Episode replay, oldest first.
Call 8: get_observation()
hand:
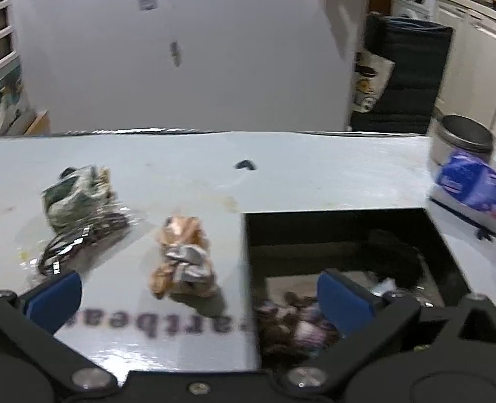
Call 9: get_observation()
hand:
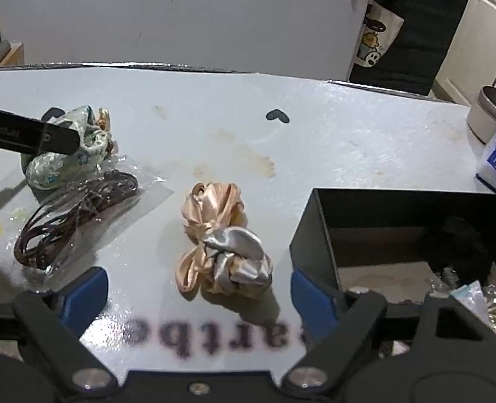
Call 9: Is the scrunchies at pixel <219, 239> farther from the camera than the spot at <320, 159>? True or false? False
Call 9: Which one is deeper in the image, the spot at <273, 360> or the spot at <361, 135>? The spot at <361, 135>
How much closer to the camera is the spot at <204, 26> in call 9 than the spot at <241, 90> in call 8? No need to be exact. 0.19 metres
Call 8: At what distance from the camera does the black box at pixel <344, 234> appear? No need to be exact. 0.37 metres
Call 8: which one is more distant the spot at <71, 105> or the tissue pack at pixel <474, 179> The spot at <71, 105>
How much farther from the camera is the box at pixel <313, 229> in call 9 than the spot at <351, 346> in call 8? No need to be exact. 0.18 metres
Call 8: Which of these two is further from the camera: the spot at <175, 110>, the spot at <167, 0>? The spot at <175, 110>
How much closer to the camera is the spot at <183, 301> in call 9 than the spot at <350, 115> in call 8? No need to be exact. 1.06 metres
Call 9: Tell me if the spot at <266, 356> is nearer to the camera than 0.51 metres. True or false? True
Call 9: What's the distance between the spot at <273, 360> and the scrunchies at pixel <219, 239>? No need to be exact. 0.09 metres
